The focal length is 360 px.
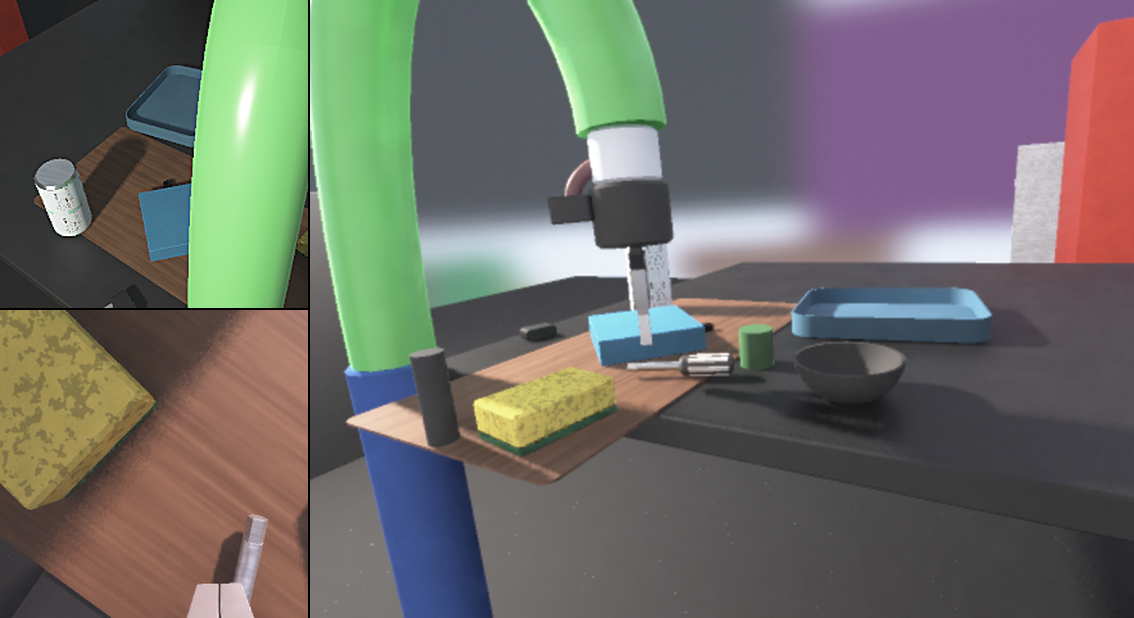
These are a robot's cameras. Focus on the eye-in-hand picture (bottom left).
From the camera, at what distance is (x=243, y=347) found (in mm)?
146

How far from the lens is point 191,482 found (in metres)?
0.154

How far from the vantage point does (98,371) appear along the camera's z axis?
0.127 meters

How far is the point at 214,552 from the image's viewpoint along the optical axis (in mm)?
154

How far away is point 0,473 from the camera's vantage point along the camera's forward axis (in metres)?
0.136

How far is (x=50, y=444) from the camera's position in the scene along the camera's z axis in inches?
5.20

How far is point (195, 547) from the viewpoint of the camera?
155 millimetres

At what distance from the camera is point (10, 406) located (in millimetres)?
134

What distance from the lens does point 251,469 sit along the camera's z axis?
0.486 ft
